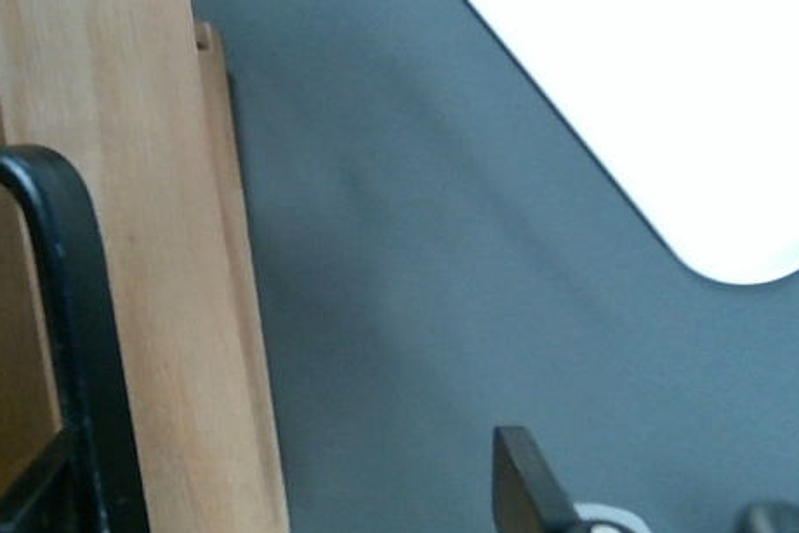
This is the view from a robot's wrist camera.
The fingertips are 24.1 cm off the table.
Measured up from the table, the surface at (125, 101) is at 20.1 cm.
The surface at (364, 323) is 0.0 cm above the table.
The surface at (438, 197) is 0.0 cm above the table.
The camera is 37.1 cm above the table.
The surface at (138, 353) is 21.6 cm above the table.
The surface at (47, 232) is 28.3 cm above the table.
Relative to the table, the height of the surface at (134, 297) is 21.3 cm.
